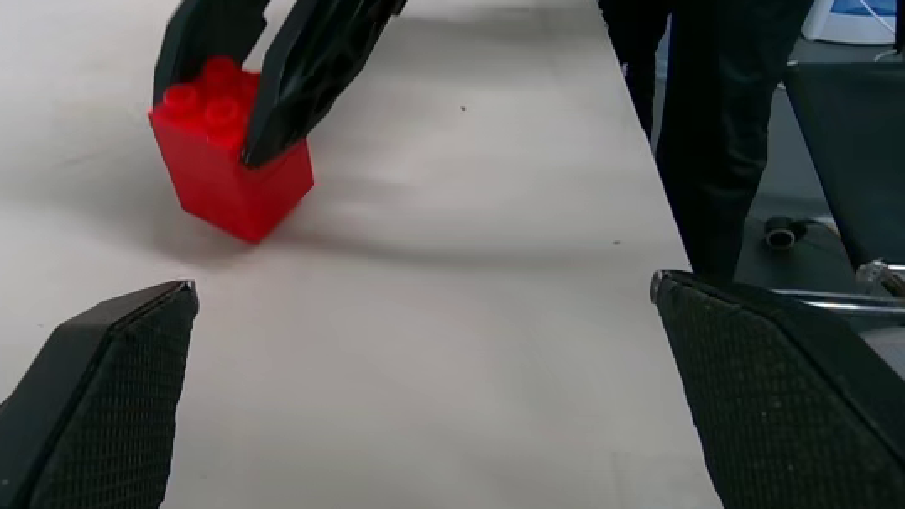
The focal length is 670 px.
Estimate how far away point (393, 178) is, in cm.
22.2
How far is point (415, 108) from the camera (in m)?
0.251
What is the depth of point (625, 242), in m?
0.196
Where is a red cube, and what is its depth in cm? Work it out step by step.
Position in the image: (202, 116)
Edges: (181, 84), (277, 224)
Size in the image = sqrt((277 - 181)^2 + (224 - 84)^2) = 170 px
True size ≈ 4.8 cm
Depth = focal length * true size / size in the image = 670 * 4.8 / 170 = 18.9 cm
